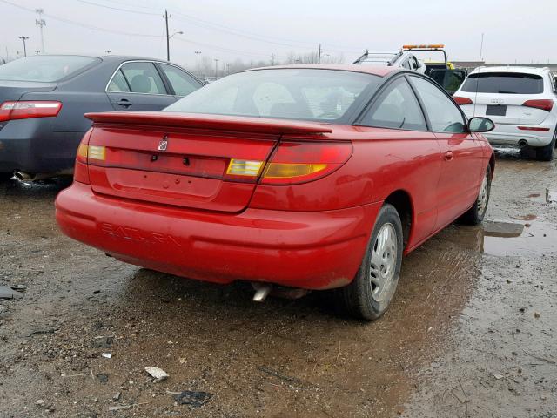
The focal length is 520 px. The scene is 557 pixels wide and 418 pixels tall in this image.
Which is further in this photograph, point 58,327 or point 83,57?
point 83,57

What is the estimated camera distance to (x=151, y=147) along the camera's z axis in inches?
101

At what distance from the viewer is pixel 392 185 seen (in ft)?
9.18

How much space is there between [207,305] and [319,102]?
138 cm

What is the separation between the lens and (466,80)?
32.2 feet

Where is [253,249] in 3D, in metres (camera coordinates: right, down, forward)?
(-0.11, 0.18, 2.30)

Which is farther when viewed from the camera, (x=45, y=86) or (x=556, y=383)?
(x=45, y=86)

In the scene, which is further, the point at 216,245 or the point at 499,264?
the point at 499,264

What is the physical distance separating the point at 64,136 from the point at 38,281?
2.17m

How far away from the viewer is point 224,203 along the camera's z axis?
239 cm

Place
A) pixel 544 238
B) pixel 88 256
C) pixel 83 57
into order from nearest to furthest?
pixel 88 256 → pixel 544 238 → pixel 83 57

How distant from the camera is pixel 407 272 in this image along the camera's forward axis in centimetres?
383

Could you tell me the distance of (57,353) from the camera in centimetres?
251

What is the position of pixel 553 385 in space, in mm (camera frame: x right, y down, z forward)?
(1275, 819, 2408)

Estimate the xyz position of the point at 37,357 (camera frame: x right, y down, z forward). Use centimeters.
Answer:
(-115, 71, 247)

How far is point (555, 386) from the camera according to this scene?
2.40 meters

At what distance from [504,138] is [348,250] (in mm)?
7713

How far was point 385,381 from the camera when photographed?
94.3 inches

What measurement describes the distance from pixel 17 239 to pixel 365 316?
9.62 ft

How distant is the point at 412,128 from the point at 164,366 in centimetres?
207

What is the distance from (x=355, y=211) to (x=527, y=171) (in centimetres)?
717

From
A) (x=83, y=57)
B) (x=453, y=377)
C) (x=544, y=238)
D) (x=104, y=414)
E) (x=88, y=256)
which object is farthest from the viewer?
(x=83, y=57)

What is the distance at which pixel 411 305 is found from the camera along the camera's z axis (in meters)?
3.26
